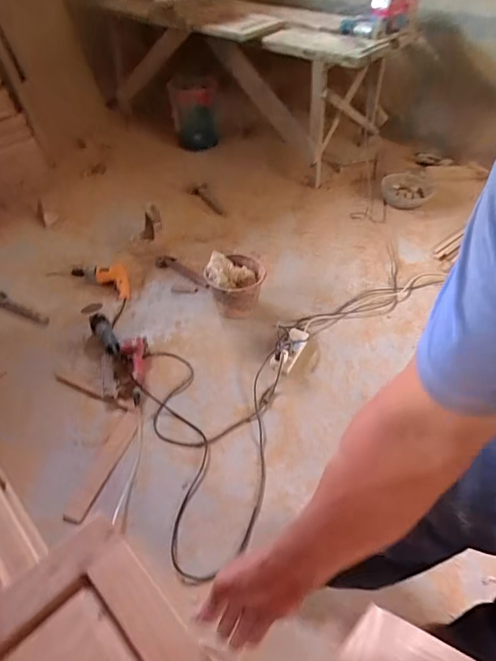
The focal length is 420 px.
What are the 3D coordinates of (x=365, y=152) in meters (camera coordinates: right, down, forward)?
(0.642, -0.973, 2.268)

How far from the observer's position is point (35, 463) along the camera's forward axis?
1.231 m

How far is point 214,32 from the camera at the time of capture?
189.6cm

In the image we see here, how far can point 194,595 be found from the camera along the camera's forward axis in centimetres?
102.8

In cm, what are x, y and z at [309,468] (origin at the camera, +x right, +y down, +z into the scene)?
(18.7, 42.2, 126.6)

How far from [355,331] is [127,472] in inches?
38.34

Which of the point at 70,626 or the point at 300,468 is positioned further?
the point at 300,468

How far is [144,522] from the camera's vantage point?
44.94 inches

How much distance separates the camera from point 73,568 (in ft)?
1.723

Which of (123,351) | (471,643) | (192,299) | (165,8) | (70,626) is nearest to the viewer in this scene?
(70,626)

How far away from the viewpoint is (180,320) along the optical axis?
5.402 feet

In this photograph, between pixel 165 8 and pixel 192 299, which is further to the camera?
pixel 165 8

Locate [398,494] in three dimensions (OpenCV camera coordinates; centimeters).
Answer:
(12.9, 14.1, 35.6)

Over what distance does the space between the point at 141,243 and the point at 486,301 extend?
1.760m

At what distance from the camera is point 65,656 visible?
1.548 ft

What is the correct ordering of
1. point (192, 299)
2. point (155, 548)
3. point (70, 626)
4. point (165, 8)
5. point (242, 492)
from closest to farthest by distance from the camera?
point (70, 626)
point (155, 548)
point (242, 492)
point (192, 299)
point (165, 8)

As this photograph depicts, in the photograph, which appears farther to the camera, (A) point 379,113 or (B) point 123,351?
(A) point 379,113

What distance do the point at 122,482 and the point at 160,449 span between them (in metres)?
0.144

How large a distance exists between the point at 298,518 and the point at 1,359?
4.763 feet

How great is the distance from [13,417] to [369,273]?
1468 mm

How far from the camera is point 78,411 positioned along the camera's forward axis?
1.342 metres

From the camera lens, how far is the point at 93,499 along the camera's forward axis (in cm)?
117.1

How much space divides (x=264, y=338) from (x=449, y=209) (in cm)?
116.7
